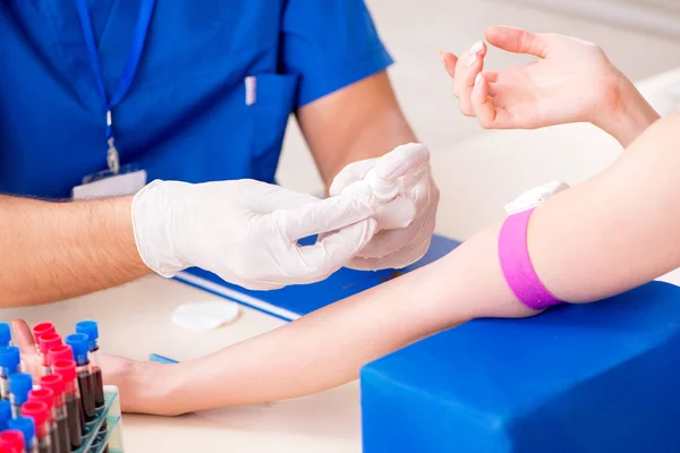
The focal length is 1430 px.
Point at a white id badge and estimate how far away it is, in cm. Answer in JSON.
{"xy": [110, 185], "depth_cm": 125.5}
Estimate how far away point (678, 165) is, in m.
0.854
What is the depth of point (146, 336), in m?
1.093
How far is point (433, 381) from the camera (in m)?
0.837
